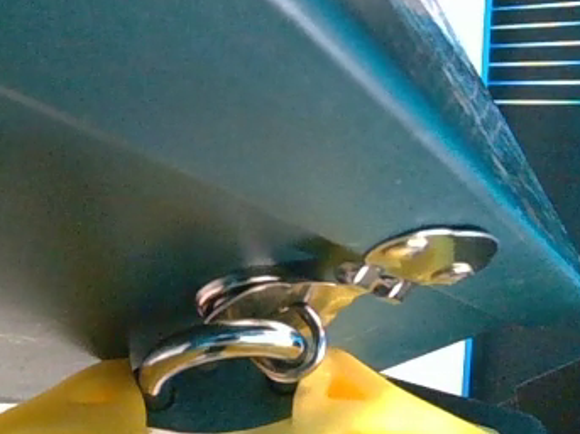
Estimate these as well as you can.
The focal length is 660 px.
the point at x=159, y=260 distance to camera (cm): 7.0
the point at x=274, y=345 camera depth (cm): 8.1
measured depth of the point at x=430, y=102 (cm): 5.4
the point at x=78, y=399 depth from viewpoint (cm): 7.7
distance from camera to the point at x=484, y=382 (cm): 68.4
